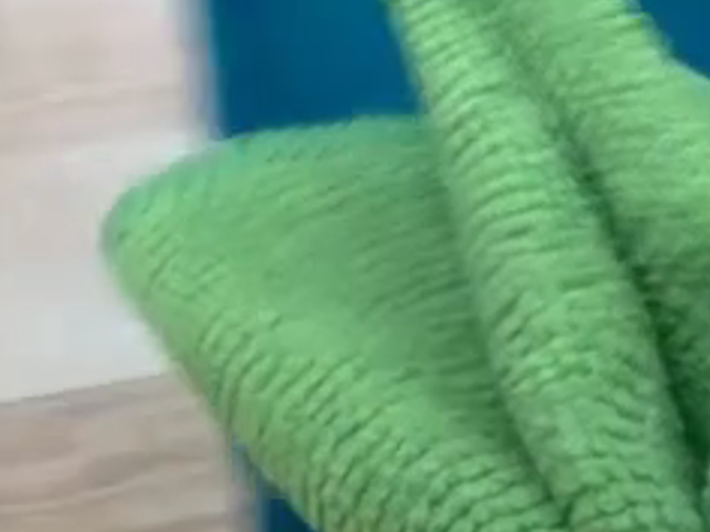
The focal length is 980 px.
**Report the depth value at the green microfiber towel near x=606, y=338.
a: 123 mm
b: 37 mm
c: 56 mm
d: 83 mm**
d

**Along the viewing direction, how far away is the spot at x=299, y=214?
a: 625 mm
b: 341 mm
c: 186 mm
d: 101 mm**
d

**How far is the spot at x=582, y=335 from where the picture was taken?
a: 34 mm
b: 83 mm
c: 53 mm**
b

